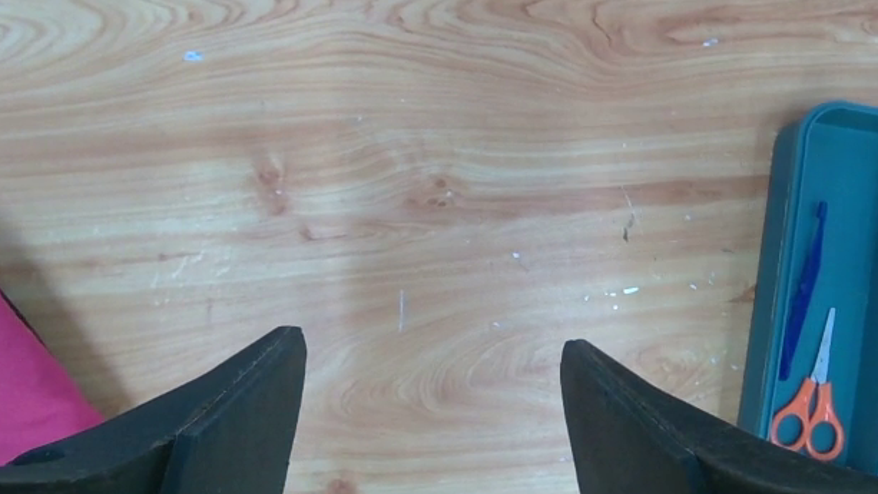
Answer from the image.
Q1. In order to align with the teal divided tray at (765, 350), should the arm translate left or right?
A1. Right.

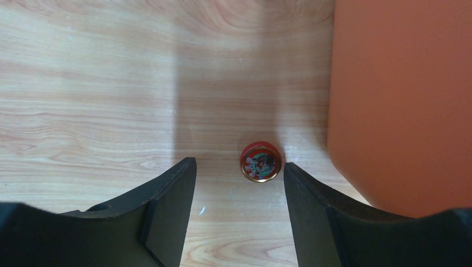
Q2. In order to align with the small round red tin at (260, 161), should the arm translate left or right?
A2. Right.

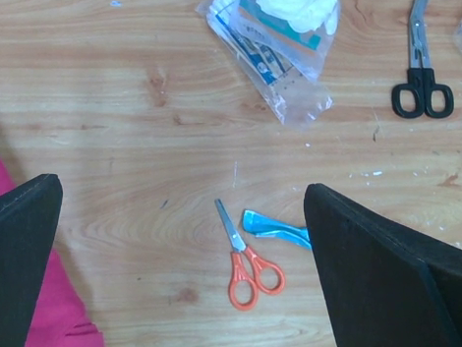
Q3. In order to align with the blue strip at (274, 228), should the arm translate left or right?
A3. Right.

